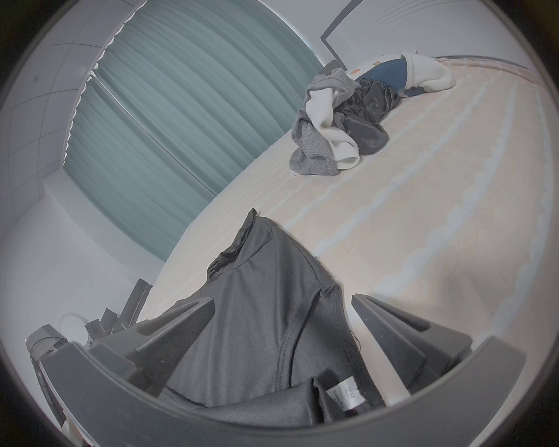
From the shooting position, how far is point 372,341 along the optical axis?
0.08 metres

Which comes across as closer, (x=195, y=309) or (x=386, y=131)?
(x=195, y=309)

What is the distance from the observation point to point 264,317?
0.14 meters

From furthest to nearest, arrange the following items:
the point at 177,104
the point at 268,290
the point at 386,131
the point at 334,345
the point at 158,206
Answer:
the point at 158,206 > the point at 177,104 > the point at 386,131 > the point at 268,290 > the point at 334,345

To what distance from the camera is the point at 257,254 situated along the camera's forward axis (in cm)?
23.7

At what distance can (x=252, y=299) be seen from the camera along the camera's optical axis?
0.581 feet

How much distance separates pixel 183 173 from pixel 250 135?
0.85m

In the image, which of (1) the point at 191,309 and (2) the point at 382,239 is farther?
(2) the point at 382,239

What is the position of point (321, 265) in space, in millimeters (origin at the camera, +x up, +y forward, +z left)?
(-42, 145, -42)

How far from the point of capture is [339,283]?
0.410ft

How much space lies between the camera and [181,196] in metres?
1.60

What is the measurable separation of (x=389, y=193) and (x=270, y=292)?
6.90 inches

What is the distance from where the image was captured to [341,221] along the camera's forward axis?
169 millimetres

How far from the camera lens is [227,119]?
4.127ft

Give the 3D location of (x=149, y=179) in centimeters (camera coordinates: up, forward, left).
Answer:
(53.5, 143.2, 157.2)

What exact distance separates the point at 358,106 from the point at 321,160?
0.492ft

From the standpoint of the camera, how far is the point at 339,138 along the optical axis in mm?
215

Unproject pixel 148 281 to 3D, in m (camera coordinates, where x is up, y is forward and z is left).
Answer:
(-0.878, 1.754, 1.994)

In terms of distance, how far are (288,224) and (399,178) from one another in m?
0.17

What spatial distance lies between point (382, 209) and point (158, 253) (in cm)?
287.4

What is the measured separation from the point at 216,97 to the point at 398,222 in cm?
174.1

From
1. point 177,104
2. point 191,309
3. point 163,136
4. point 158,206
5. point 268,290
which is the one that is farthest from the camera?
point 158,206

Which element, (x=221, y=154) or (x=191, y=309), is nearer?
(x=191, y=309)
